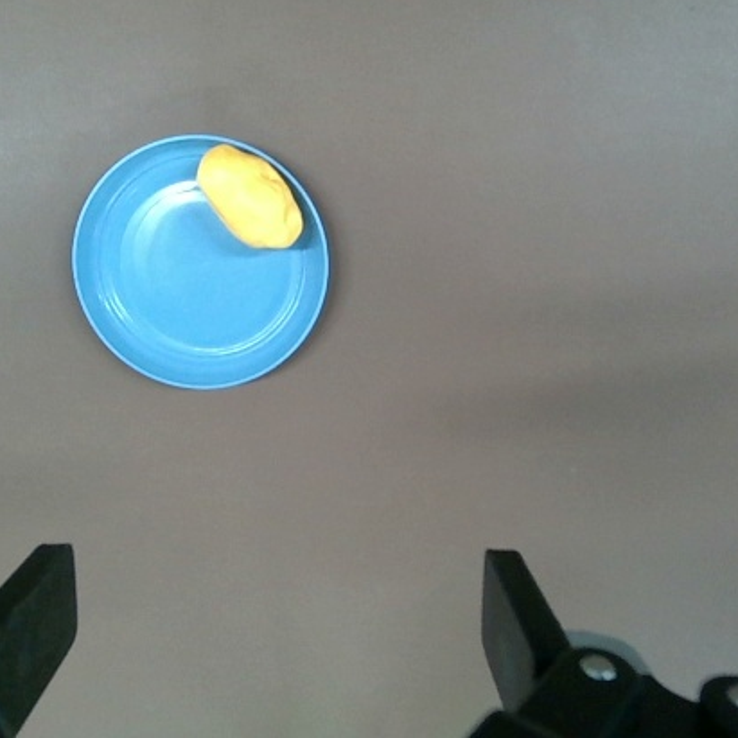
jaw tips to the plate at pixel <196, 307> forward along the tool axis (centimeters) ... 40.1
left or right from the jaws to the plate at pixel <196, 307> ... left
